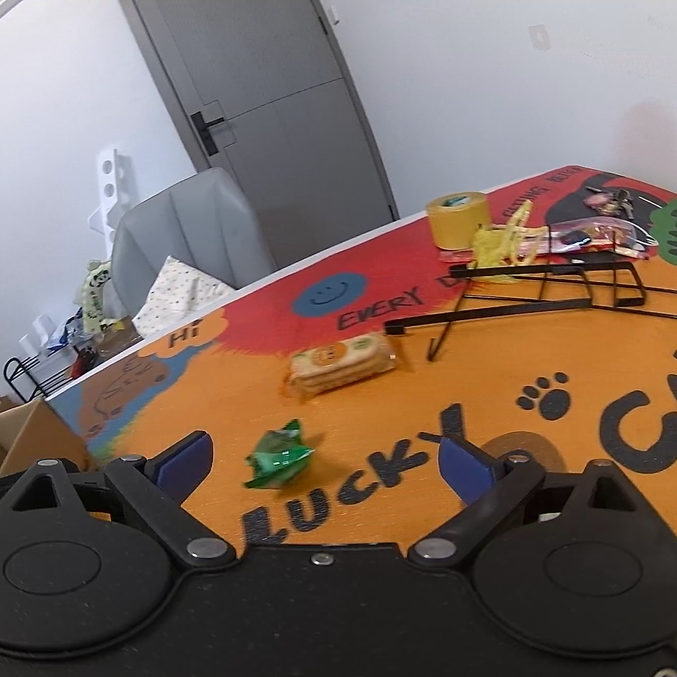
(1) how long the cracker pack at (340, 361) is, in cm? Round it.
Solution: 9
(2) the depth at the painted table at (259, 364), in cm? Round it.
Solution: 40
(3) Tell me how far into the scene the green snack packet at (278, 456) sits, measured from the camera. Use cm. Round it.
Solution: 25
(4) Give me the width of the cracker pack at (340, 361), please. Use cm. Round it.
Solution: 4
